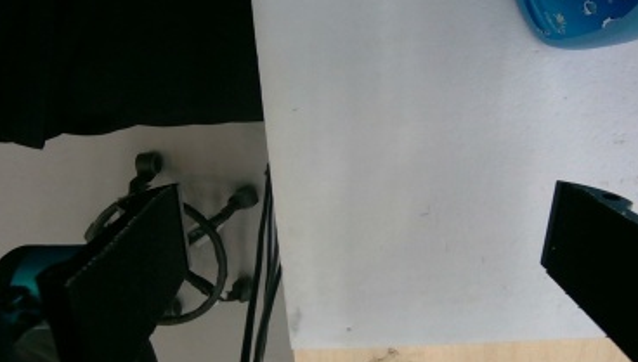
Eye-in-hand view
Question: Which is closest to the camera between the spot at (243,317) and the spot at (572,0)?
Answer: Comparing the spot at (243,317) and the spot at (572,0), the smaller distance from the camera belongs to the spot at (572,0).

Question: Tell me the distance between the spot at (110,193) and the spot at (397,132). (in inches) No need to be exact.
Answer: The straight-line distance between the spot at (110,193) and the spot at (397,132) is 36 in.

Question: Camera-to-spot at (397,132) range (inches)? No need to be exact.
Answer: The z-distance from the camera to the spot at (397,132) is 9 in.

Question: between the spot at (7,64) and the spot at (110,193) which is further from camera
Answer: Given the spot at (7,64) and the spot at (110,193), the farther one from the lens is the spot at (110,193).

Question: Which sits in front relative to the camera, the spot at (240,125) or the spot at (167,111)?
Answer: Of the spot at (167,111) and the spot at (240,125), the one nearer the lens is the spot at (167,111).

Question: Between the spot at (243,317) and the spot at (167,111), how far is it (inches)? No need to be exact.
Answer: The distance separating the spot at (167,111) and the spot at (243,317) is roughly 31 in.

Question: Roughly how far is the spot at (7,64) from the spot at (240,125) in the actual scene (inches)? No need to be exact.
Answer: The estimated distance from the spot at (240,125) to the spot at (7,64) is 23 in.

